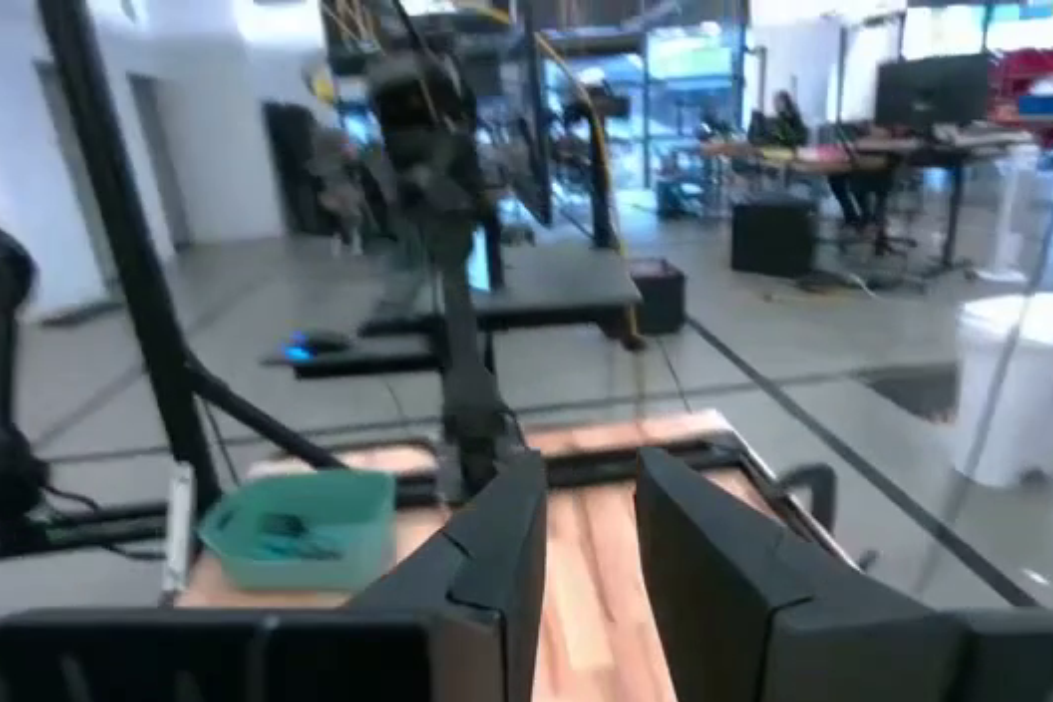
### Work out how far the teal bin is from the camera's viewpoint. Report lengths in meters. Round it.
About 0.82 meters.

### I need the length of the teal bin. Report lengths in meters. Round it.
About 0.21 meters.

